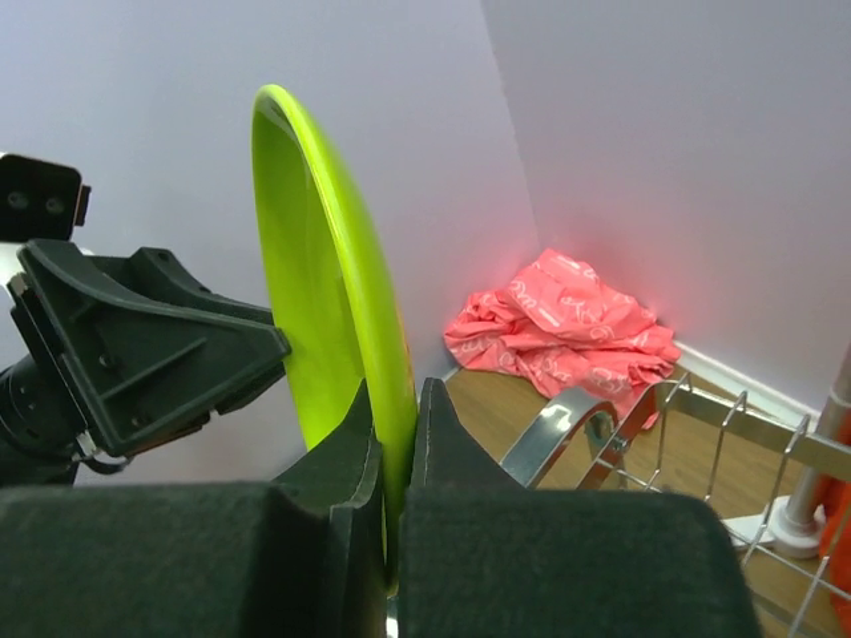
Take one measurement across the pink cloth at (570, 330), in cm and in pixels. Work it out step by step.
Actual size ≈ 32.3 cm
Edges: (472, 295), (672, 367)
Size in the image = √((672 − 472)² + (367 − 295)²) = 213 px
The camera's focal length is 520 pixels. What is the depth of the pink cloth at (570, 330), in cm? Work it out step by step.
Depth = focal length × actual size / size in the image = 520 × 32.3 / 213 = 78.9 cm
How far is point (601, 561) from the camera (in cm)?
3.0
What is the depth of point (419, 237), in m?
0.78
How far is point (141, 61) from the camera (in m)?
0.50
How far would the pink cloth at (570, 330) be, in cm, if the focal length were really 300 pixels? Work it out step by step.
Depth = focal length × actual size / size in the image = 300 × 32.3 / 213 = 45.5 cm
